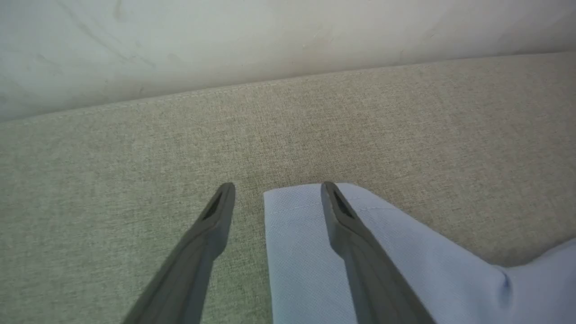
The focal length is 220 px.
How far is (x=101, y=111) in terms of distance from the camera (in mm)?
164

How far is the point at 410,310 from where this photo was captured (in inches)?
2.02

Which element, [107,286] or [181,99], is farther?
[181,99]

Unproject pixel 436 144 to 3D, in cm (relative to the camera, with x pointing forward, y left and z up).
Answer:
(17.0, -11.8, 1.0)

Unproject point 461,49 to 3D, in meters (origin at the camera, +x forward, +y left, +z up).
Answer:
(0.304, -0.253, 0.154)

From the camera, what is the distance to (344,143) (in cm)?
16.4

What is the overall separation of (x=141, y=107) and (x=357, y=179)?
0.170 metres

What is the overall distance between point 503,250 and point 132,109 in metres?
0.286

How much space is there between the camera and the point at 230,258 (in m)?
0.129

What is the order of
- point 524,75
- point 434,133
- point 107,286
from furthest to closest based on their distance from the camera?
point 524,75, point 434,133, point 107,286

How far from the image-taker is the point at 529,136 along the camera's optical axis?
18.0 cm

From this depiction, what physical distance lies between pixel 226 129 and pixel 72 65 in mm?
227

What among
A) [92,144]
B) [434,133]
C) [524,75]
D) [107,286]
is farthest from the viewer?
[524,75]

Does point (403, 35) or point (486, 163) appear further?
point (403, 35)

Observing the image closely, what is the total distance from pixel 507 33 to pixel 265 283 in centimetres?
42.2

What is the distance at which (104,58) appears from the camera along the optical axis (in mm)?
239

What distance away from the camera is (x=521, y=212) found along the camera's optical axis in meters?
0.155

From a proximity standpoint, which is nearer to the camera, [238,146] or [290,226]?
[290,226]

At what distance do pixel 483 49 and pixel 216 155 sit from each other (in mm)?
405

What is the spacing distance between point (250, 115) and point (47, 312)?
167 mm

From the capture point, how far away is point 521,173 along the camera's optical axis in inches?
6.54

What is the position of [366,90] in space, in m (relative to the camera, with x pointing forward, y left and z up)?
(0.194, -0.071, 0.058)

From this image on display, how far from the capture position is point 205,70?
0.272m
